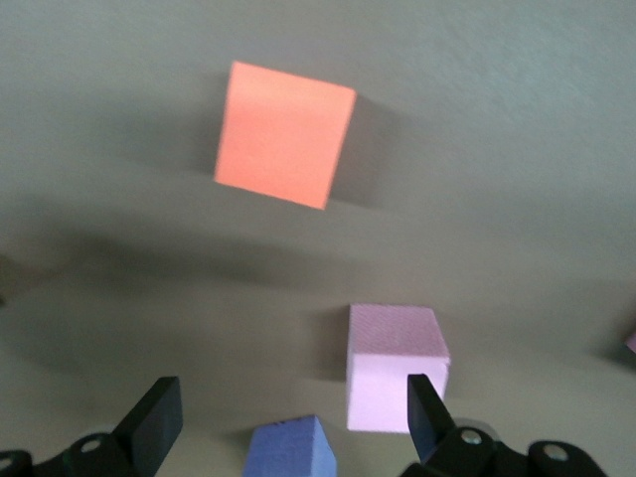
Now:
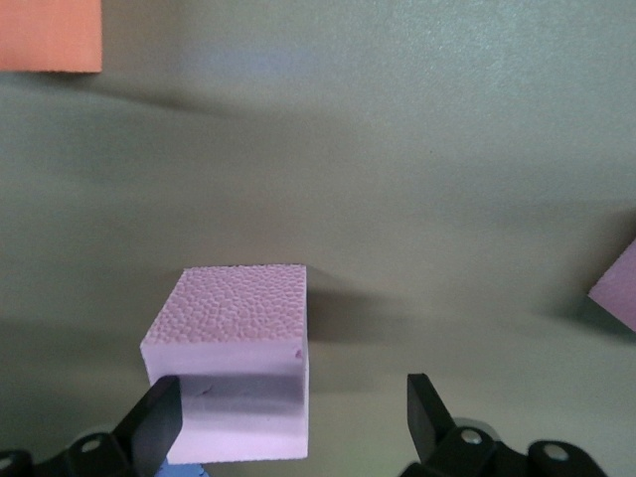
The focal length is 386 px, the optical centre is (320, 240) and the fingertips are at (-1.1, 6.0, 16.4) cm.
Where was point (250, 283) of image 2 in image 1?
[402, 318]
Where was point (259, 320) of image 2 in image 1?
[417, 343]
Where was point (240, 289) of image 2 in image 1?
[397, 322]
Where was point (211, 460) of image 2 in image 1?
[375, 428]
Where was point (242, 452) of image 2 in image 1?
[396, 425]
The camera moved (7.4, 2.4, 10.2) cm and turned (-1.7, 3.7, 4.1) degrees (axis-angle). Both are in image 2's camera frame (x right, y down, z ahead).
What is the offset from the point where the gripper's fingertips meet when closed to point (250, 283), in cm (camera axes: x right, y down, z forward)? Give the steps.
Same point in image 1: (402, 318)
Lens distortion: small
Corrected for the turn = (402, 318) rotated by (1.7, -3.7, -4.1) degrees = (381, 300)
Disparity in x = 381 - 250 = 131 px
Pixels from centre = 381 - 320 = 61 px
Depth = (focal length · move right - pixels from centre · move ahead) / disparity = (386 · 7.4 - 61 · 10.2) / 131 = (2856.4 - 622.2) / 131 = 2234.2 / 131 = 17.1 cm
Right of the camera = (x - centre x) · depth / focal length = (250 - 320) · 17.1 / 386 = -3.1 cm
Down from the camera = (y - centre y) · depth / focal length = (283 - 240) · 17.1 / 386 = 1.9 cm
From the fingertips = (right, down, depth) - fingertips = (-3.1, 1.9, 17.1) - (-1.1, 6.0, 16.4) = (-2.0, -4.1, 0.7) cm
Between the fingers? no
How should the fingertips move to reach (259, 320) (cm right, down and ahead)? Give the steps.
Same point in image 1: (417, 343)
Lens distortion: small
Corrected for the turn = (417, 343) rotated by (1.7, -3.7, -4.1) degrees = (397, 323)
Disparity in x = 397 - 259 = 138 px
Pixels from centre = 397 - 320 = 77 px
Depth = (focal length · move right - pixels from centre · move ahead) / disparity = (386 · 7.4 - 77 · 10.2) / 138 = (2856.4 - 785.4) / 138 = 2071 / 138 = 15.0 cm
Right of the camera = (x - centre x) · depth / focal length = (259 - 320) · 15.0 / 386 = -2.4 cm
Down from the camera = (y - centre y) · depth / focal length = (320 - 240) · 15.0 / 386 = 3.1 cm
From the fingertips = (right, down, depth) - fingertips = (-2.4, 3.1, 15.0) - (-1.1, 6.0, 16.4) = (-1.3, -2.9, -1.4) cm
Between the fingers? no
